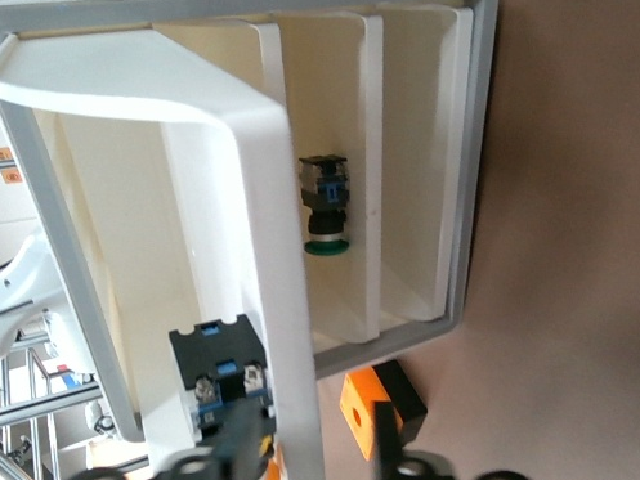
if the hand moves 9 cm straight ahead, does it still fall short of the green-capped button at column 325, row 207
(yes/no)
Yes
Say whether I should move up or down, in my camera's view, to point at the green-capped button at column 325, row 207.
Up
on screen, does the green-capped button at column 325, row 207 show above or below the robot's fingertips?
Above
